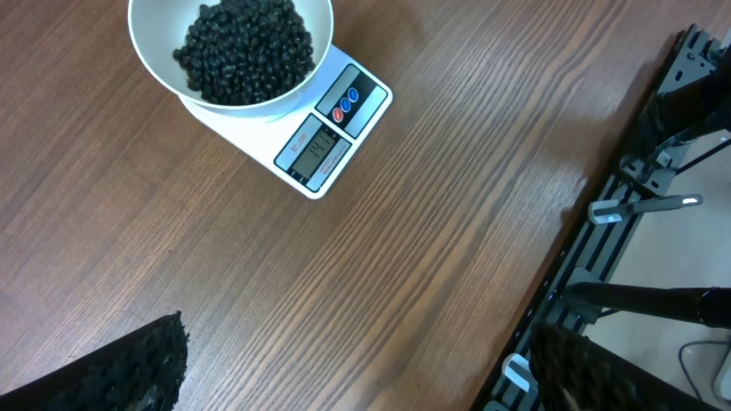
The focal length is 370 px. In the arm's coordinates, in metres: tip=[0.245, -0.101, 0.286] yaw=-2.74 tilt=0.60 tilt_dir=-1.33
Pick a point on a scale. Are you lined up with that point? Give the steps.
Scale: at (262, 135)
Going straight down, the gripper lands at: (334, 277)
Gap right in the image ≈ -0.078 m
Gap up in the image ≈ 0.144 m
Image right, in the arm's axes = (cos(yaw), sin(yaw)) = (cos(-2.74), sin(-2.74)) = (-0.920, -0.391)
Image up, in the arm's axes = (-sin(yaw), cos(yaw)) = (0.391, -0.920)
Move = gap right × image right + gap up × image up = -0.078 × (-0.920, -0.391) + 0.144 × (0.391, -0.920) = (0.128, -0.102) m
Goal = tip + move = (0.245, -0.101) + (0.128, -0.102) = (0.373, -0.203) m
Distance to move = √(0.128² + (-0.102)²) = 0.164 m
Lined up (within 0.02 m)? 0.164 ≥ 0.02, so no
